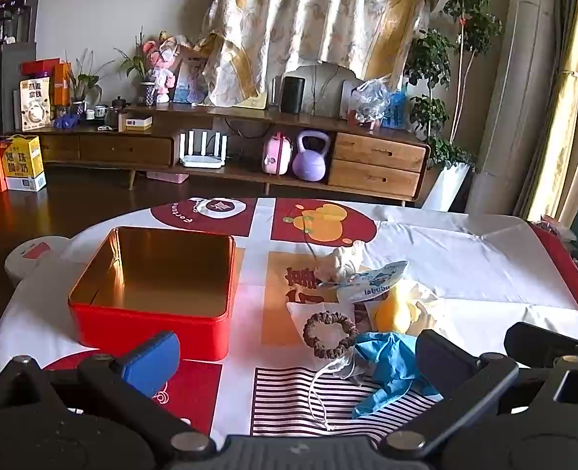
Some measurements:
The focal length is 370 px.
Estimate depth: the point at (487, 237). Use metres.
0.794 m

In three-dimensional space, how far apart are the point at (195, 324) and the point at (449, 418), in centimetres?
33.1 cm

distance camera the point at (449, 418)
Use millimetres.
63 mm

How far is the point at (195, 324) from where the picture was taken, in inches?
14.2 in

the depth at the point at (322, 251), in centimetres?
65.3 cm

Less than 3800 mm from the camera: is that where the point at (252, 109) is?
yes

